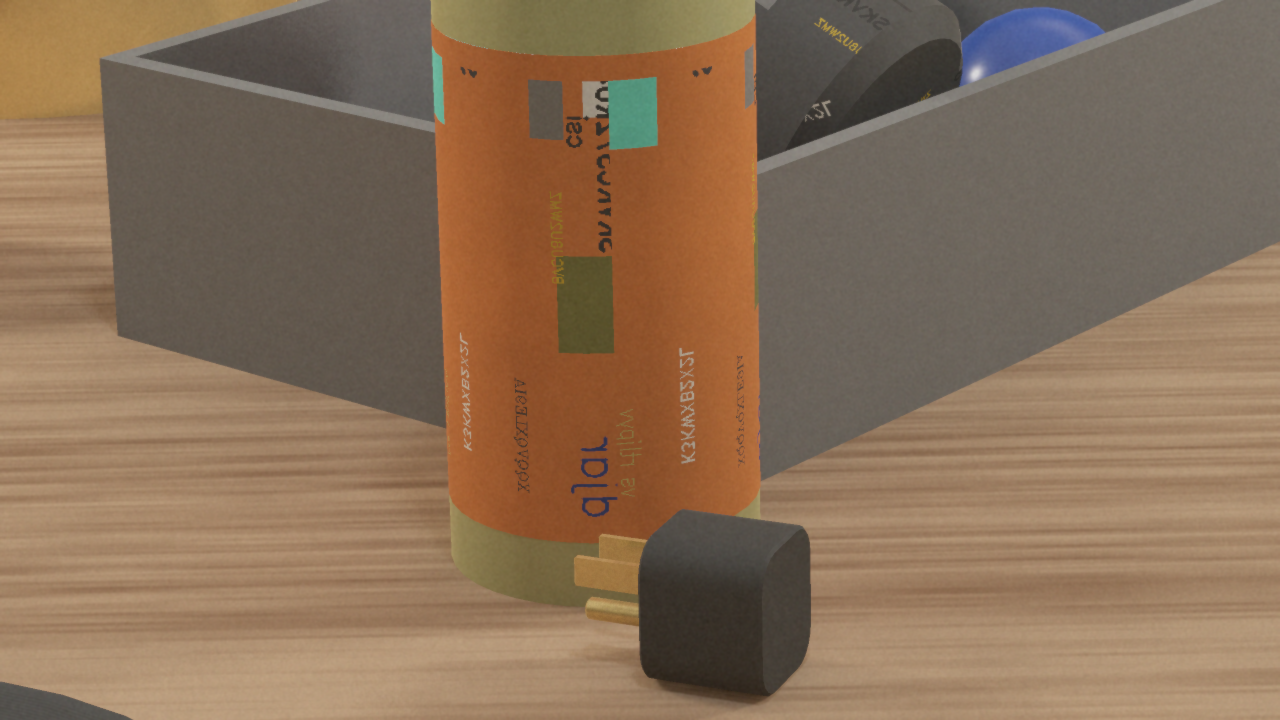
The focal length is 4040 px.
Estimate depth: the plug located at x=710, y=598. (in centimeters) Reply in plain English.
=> Along the camera's viewing axis, the plug located at x=710, y=598 is 82.2 centimetres out.
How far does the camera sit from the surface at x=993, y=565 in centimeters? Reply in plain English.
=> The camera sees the surface at x=993, y=565 at a depth of 89.6 centimetres.
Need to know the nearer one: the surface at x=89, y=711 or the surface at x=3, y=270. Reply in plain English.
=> Measured from the camera, the closer of the surface at x=89, y=711 and the surface at x=3, y=270 is the surface at x=89, y=711.
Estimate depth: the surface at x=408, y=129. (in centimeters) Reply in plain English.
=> Looking through the camera, the surface at x=408, y=129 is about 96.6 centimetres away.
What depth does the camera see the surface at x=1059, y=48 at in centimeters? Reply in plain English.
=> The picture puts the surface at x=1059, y=48 at a depth of 110.6 centimetres.
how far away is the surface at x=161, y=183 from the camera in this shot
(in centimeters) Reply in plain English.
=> The picture puts the surface at x=161, y=183 at a depth of 102.9 centimetres.
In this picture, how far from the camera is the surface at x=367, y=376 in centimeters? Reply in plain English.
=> The distance between the lens and the surface at x=367, y=376 is 99.9 centimetres.
